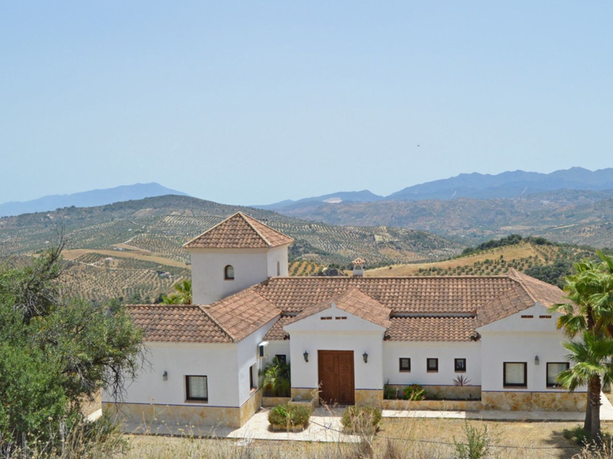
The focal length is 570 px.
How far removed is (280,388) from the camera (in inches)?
944

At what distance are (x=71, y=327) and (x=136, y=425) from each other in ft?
31.9

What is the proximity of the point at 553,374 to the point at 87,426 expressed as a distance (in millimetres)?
17008

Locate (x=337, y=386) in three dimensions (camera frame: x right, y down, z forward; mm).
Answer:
(1301, 6438, 23373)

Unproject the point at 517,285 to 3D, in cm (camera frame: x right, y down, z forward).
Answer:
(941, 251, 2490)

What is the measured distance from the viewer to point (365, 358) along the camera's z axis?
22905mm

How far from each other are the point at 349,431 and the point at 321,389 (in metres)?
6.97

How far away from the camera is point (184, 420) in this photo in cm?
2193

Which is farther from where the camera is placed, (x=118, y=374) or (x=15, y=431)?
(x=118, y=374)

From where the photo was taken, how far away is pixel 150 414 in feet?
73.0

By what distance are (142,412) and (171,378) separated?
1.62 metres

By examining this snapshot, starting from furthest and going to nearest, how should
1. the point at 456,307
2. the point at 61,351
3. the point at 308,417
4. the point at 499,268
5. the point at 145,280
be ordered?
the point at 145,280 → the point at 499,268 → the point at 456,307 → the point at 308,417 → the point at 61,351

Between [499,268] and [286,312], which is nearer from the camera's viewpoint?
[286,312]

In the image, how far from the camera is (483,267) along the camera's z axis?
60611 millimetres

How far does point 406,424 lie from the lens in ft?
52.6

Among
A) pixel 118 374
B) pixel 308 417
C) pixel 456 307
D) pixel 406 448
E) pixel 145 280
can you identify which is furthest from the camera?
pixel 145 280

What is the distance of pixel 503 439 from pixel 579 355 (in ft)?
12.8

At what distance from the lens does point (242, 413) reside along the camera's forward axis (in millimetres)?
21547

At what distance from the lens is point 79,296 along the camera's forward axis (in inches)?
580

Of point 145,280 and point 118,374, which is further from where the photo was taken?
point 145,280

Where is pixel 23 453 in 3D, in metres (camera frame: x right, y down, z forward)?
(-4.49, 3.57, 9.46)

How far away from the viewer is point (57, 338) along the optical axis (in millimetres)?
12746

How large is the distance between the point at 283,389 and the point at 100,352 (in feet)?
37.8
